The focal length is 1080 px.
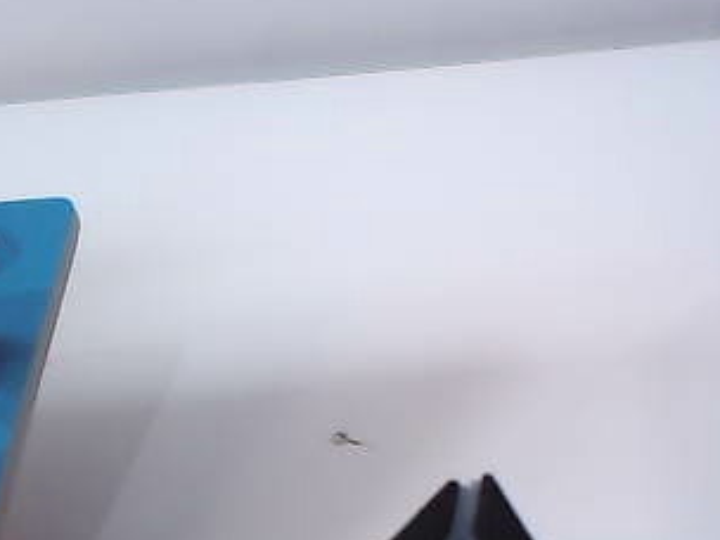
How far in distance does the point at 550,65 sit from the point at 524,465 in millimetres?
285

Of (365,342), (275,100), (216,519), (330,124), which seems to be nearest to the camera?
(216,519)

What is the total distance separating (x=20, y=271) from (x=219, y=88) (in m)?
0.291

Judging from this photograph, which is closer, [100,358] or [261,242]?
[100,358]

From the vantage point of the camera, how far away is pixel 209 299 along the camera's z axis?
14.80 inches

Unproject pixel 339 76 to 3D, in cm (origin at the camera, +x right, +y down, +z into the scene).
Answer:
(-0.9, -9.5, 54.5)

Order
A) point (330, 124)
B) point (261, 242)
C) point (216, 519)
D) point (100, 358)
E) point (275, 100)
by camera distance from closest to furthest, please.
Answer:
1. point (216, 519)
2. point (100, 358)
3. point (261, 242)
4. point (330, 124)
5. point (275, 100)

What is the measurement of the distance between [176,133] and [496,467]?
0.293 meters

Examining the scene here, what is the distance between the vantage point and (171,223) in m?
0.435

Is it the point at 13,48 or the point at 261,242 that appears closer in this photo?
the point at 261,242

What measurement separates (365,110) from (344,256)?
0.442 feet

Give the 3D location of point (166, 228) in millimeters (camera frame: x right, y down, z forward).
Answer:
(-72, -15, 431)

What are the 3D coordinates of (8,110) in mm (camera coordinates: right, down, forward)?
(-174, -80, 587)

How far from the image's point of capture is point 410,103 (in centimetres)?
49.8

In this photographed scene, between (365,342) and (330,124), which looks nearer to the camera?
(365,342)

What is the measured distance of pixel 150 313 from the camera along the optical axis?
1.234 feet

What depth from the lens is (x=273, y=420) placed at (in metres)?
0.308

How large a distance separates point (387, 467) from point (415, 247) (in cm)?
11.6

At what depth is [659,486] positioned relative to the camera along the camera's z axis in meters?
0.252

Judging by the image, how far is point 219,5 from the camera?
0.567m

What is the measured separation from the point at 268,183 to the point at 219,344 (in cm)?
11.7

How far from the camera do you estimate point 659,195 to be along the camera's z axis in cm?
37.6

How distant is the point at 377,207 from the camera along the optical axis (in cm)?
41.3
